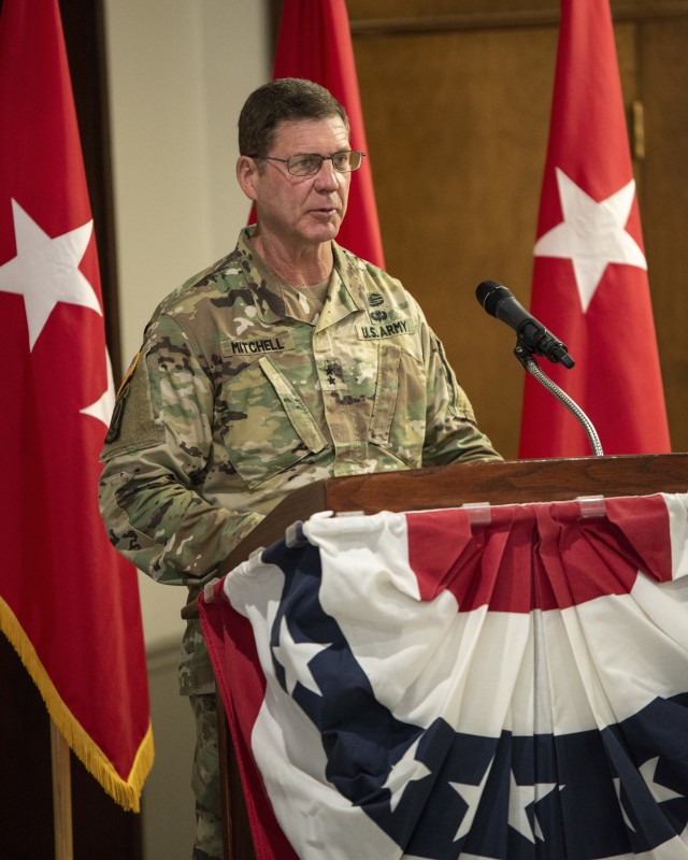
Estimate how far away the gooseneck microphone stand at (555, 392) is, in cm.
776.9
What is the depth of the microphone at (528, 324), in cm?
779.2
